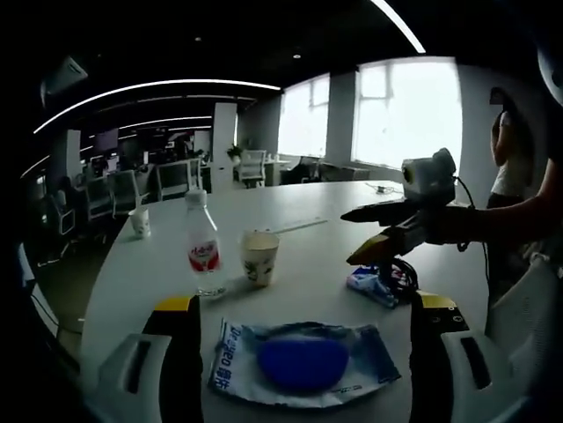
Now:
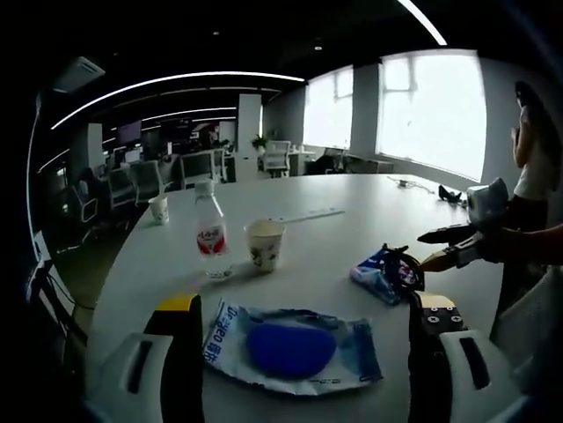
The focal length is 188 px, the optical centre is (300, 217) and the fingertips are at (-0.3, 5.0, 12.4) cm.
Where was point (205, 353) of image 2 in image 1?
[216, 379]
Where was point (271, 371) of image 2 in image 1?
[289, 388]
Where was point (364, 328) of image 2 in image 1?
[372, 332]
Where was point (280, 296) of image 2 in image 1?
[280, 310]
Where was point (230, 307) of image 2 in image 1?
[233, 327]
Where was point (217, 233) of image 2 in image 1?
[212, 248]
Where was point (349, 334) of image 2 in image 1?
[358, 340]
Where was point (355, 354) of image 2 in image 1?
[368, 359]
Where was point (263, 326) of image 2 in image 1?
[270, 343]
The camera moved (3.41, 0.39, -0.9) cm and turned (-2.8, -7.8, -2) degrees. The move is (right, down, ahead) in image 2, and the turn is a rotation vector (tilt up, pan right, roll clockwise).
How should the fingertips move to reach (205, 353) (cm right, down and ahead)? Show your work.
In image 1: (216, 379)
Lens distortion: significant, but it mostly cancels in the depth
Corrected for the turn = (216, 379) rotated by (2.8, 7.8, 2) degrees = (243, 354)
Parallax in x = 243 − 205 = 38 px
Pixels from centre = 243 − 300 = -57 px
Depth = (focal length × move right − pixels from centre × move ahead) ÷ parallax = (188 × 3.41 − (-57) × (-0.9)) ÷ 38 = (641.08 − 51.3) ÷ 38 = 589.78 ÷ 38 = 15.5 cm
Right of the camera ≈ -11.0 cm
Down from the camera ≈ 15.8 cm
Offset = (right, down, depth) − fingertips = (-11.0, 15.8, 15.5) − (-0.3, 5.0, 12.4) = (-10.7, 10.8, 3.1) cm
Between the fingers? no
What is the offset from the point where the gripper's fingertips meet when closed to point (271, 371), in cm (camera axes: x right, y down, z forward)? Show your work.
In image 1: (289, 388)
Lens distortion: too large to triangulate
Depth by eye ≈ 15.4 cm
Right of the camera ≈ -3.2 cm
Down from the camera ≈ 17.0 cm
Offset = (right, down, depth) − fingertips = (-3.2, 17.0, 15.4) − (-0.3, 5.0, 12.4) = (-2.9, 12.0, 3.0) cm
Between the fingers? no
